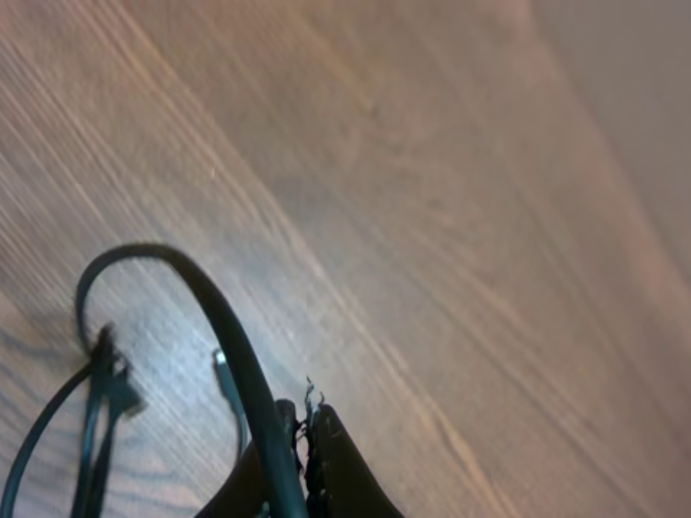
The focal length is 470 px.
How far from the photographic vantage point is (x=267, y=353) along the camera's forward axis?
0.994 ft

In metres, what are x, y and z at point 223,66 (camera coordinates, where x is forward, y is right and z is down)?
(0.313, -0.084, -0.131)

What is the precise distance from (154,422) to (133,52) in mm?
227

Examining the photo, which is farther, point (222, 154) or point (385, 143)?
point (385, 143)

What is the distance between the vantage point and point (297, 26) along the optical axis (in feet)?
1.144

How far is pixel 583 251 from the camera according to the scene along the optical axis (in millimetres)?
492

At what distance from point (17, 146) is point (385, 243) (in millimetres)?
248

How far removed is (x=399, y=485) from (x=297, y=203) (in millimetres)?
217

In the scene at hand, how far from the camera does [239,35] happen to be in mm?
323

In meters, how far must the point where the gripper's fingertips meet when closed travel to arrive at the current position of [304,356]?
0.225

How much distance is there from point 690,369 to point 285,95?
550 mm

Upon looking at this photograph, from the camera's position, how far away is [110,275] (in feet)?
0.852

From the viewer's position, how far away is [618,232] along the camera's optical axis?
52.7 centimetres

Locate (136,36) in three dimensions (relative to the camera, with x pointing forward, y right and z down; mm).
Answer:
(285, -133, -141)

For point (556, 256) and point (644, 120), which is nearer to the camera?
point (556, 256)

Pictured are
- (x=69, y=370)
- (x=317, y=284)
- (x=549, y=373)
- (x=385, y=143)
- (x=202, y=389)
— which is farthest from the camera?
(x=549, y=373)

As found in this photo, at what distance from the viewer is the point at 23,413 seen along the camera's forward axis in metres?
0.230

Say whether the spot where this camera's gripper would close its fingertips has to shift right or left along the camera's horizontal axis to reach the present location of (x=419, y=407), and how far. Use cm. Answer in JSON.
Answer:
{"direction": "right", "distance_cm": 6.4}

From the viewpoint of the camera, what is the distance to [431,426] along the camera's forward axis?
1.196ft

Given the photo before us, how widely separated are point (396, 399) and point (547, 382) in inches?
6.68

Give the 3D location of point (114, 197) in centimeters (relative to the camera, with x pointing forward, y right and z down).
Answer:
(26.6, -13.7, -3.6)

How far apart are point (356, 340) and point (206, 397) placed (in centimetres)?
11.3

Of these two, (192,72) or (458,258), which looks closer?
(192,72)

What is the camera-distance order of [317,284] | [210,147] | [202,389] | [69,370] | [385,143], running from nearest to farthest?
[69,370]
[202,389]
[210,147]
[317,284]
[385,143]

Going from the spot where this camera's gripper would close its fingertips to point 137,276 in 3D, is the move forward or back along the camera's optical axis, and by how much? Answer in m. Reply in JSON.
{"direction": "forward", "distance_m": 0.173}

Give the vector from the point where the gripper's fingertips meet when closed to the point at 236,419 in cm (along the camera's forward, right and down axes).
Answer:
(19.3, -6.0, 6.7)

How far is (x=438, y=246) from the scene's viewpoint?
39.2 cm
